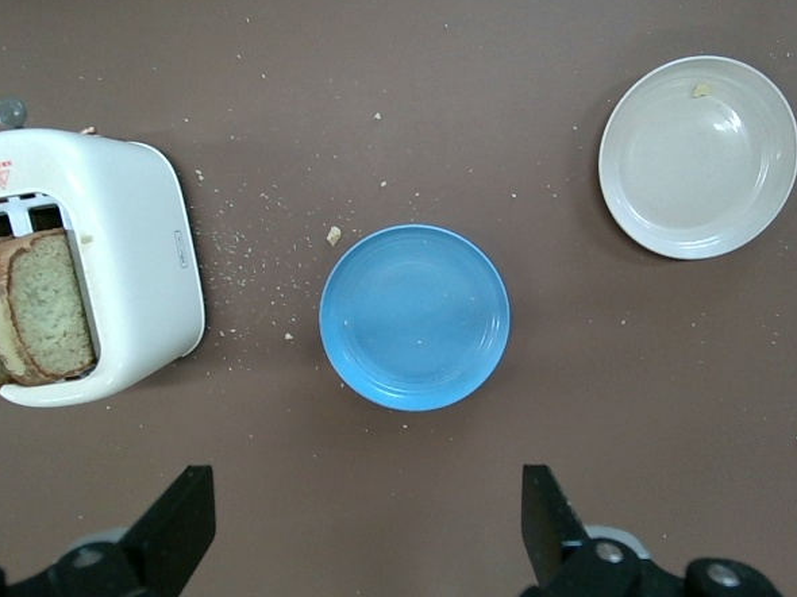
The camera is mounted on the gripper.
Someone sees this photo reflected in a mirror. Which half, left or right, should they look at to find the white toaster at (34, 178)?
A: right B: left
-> A
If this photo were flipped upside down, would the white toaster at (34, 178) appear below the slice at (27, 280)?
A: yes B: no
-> A
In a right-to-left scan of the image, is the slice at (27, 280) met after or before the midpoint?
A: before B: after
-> B
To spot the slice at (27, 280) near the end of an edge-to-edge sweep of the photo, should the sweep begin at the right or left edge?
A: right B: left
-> A
